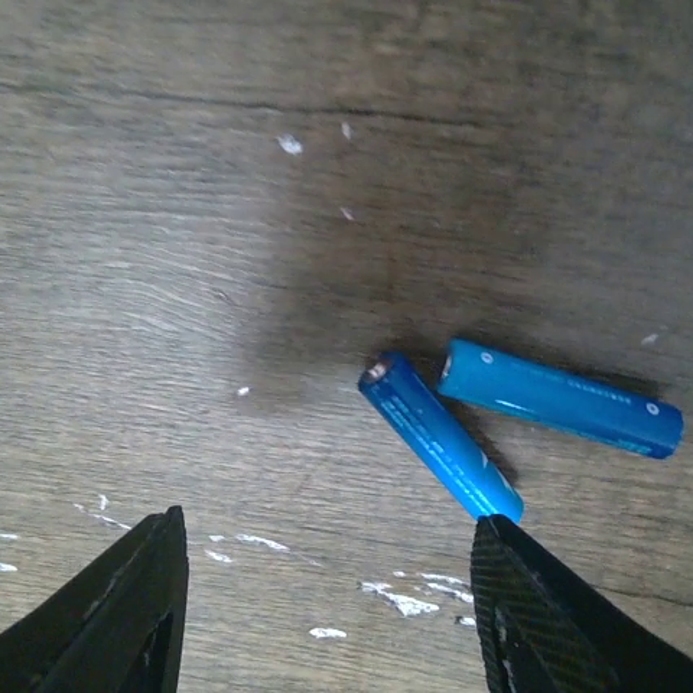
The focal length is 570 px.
Input: Along the hand's own axes, what displacement gets it to the blue battery at pixel <394, 389> (mm)?
Output: The fingertips will meet the blue battery at pixel <394, 389> after a gripper-frame move of 9 millimetres to the right, 22 millimetres up and 16 millimetres forward.
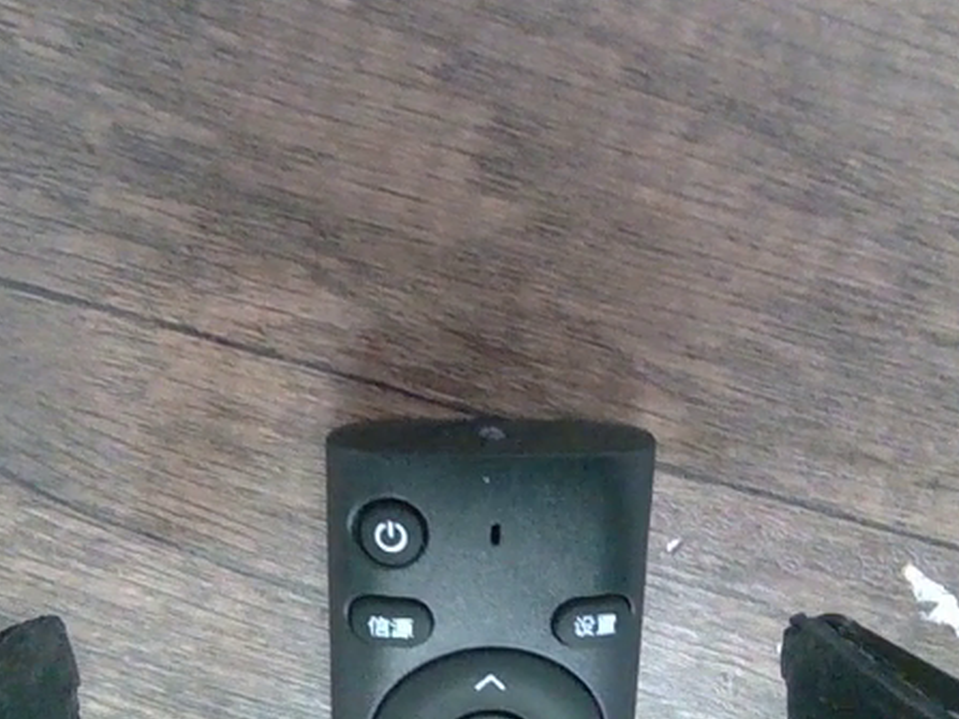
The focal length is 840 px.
Input: Along the hand's own axes, what displacement gets it to the remote control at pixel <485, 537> (mm)?
Output: The fingertips will meet the remote control after a gripper-frame move of 7 millimetres to the right, 12 millimetres up and 8 millimetres forward.
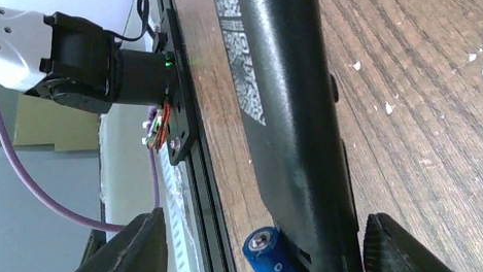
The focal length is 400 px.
Input: Along the hand's own axes, what displacement gets it to the blue battery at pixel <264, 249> (mm)?
Output: The fingertips will meet the blue battery after a gripper-frame move of 4 millimetres to the left, 4 millimetres down and 0 millimetres back.
